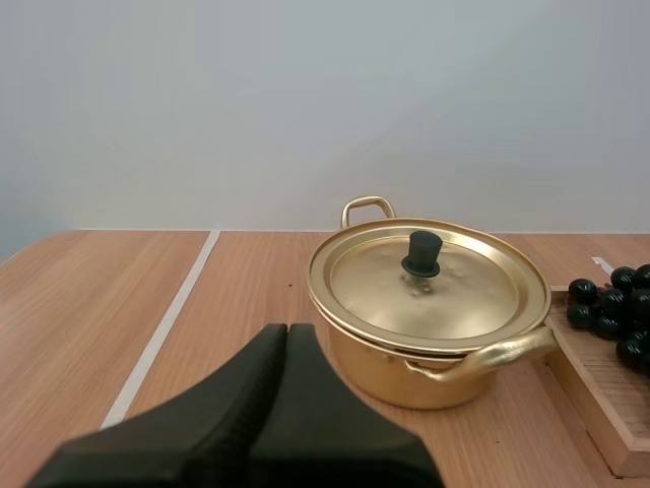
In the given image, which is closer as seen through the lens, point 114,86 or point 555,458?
point 555,458

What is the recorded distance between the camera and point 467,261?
30.2 cm

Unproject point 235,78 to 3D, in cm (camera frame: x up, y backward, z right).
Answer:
(17.0, -40.7, -10.0)

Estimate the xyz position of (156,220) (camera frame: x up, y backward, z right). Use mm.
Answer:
(29, -494, -220)

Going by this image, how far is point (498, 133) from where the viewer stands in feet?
1.428

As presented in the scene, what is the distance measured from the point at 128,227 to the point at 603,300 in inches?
20.24

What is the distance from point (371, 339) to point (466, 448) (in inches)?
3.82

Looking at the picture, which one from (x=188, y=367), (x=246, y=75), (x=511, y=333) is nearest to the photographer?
(x=511, y=333)

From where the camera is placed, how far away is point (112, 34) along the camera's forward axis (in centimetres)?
38.6

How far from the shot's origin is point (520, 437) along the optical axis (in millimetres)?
252

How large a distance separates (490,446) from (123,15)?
478 millimetres

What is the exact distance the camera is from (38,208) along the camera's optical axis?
0.487 metres

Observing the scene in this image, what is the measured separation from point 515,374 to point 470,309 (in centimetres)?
9.0

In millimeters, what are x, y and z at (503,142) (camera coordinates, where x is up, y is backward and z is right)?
(112, -440, 191)

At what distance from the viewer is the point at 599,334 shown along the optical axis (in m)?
0.316

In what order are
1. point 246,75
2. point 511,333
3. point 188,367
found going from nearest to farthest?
1. point 511,333
2. point 188,367
3. point 246,75

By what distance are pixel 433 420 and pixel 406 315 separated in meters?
0.078

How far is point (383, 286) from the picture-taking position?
0.272 meters

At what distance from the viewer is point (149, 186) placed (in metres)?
0.470

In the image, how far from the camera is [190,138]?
0.440m

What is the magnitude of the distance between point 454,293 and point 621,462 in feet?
0.430

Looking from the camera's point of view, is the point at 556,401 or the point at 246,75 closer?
the point at 556,401

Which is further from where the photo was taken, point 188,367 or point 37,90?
point 37,90
